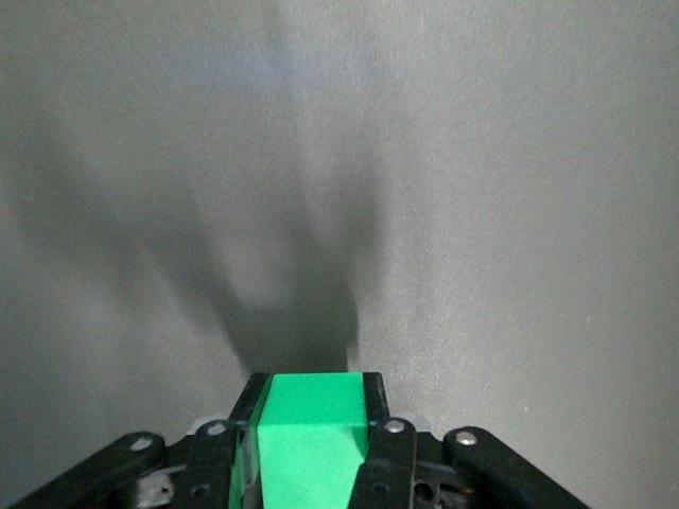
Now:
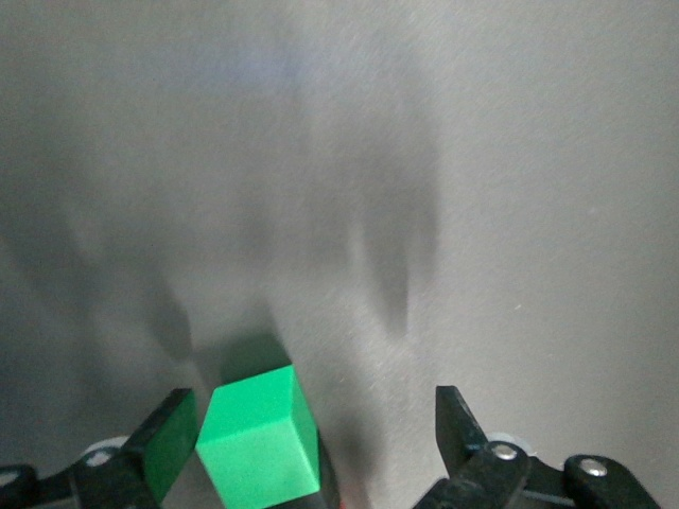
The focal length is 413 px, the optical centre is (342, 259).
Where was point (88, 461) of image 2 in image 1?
on the gripper
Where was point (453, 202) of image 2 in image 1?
[452, 328]
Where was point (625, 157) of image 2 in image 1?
[615, 270]
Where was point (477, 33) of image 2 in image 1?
[458, 185]
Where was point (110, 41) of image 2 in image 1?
[134, 239]
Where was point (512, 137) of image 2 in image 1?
[502, 267]
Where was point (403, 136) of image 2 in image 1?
[399, 280]
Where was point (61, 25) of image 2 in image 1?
[93, 233]
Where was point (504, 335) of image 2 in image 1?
[515, 433]
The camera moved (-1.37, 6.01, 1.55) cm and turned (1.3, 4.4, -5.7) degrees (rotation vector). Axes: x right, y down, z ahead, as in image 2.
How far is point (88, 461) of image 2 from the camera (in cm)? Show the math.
Match in image 1: it moves with the camera, so can't triangulate
Depth ~ 10.3 cm
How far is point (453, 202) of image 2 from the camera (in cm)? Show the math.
Match in image 1: (452, 328)
Lens distortion: small
With the camera's turn undone = (452, 328) rotated by (-1.3, -4.4, 5.7) degrees = (411, 345)
Disparity in y = 345 - 202 = 143 px
Pixels from centre = 345 - 259 = 86 px
Depth = (focal length * move down - pixels from centre * move ahead) / disparity = (413 * 6.01 - 86 * 1.55) / 143 = (2482.13 - 133.3) / 143 = 2348.83 / 143 = 16.4 cm
